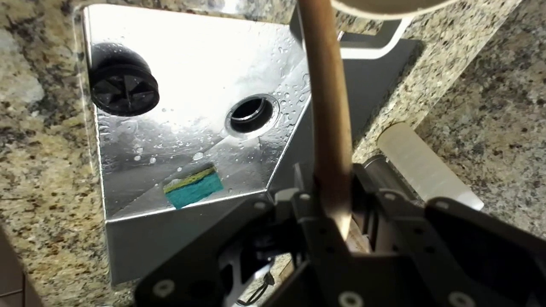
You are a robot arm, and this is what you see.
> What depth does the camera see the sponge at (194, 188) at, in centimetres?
The sponge at (194, 188) has a depth from the camera of 66.2 centimetres.
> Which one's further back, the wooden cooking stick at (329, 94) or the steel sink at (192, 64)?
Of the pair the wooden cooking stick at (329, 94) and the steel sink at (192, 64), the one farther out is the steel sink.
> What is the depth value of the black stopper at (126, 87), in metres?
Seen from the camera, the black stopper at (126, 87) lies at a depth of 0.414 metres.
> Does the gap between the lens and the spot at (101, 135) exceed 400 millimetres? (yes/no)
yes
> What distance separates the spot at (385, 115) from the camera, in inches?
The camera sees the spot at (385, 115) at a depth of 19.6 inches.
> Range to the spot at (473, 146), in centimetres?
From the lens, the spot at (473, 146) is about 49.5 centimetres away.
